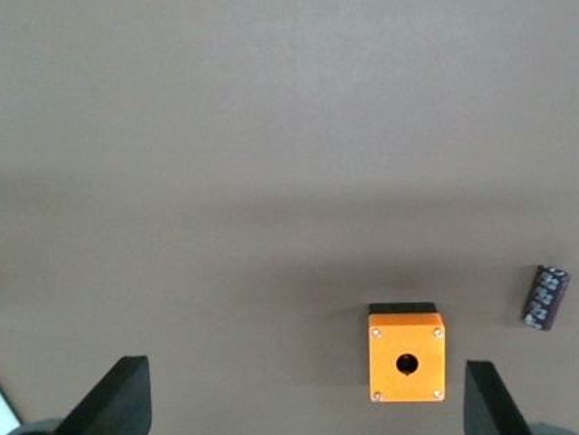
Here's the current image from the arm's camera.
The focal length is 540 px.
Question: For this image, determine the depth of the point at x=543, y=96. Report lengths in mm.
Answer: 512 mm.

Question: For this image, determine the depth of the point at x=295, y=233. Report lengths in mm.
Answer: 575 mm.

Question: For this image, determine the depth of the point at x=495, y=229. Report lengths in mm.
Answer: 545 mm.

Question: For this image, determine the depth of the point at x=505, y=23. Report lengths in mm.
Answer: 502 mm.

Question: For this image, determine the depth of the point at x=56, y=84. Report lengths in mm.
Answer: 575 mm.

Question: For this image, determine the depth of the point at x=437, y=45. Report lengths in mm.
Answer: 516 mm.

